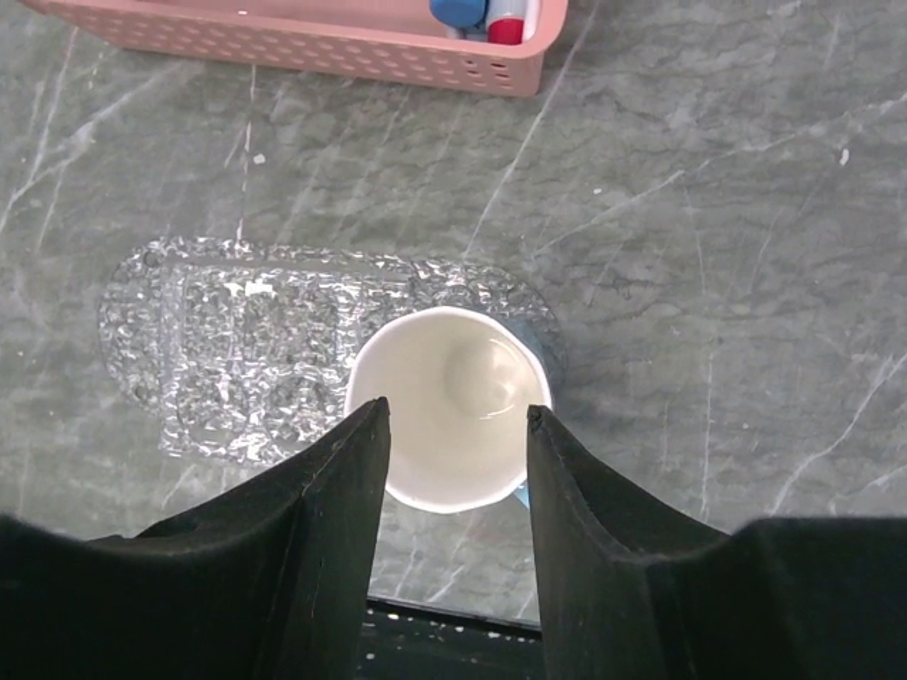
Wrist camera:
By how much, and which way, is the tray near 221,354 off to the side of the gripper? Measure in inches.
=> Left by 6 inches
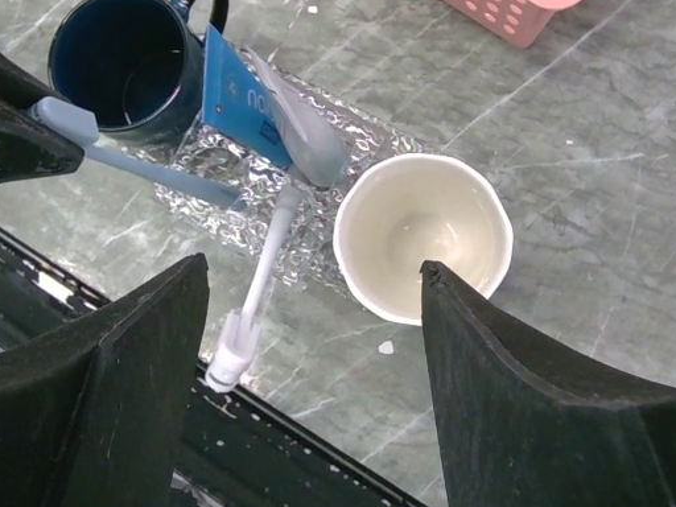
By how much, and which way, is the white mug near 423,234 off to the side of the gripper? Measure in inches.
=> Right by 2 inches
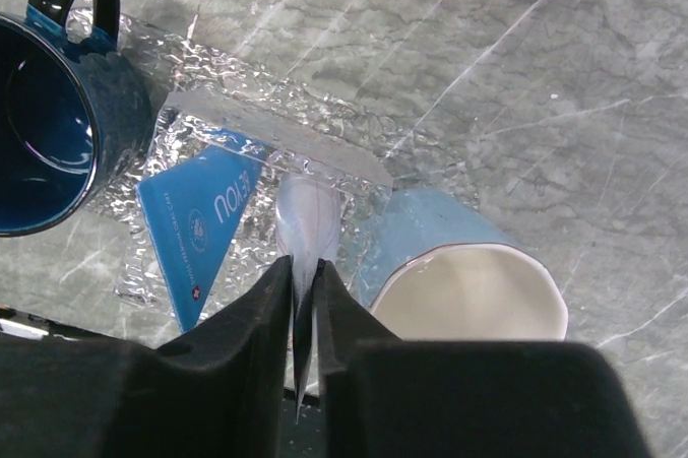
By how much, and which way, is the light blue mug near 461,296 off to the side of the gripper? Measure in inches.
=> Right by 3 inches
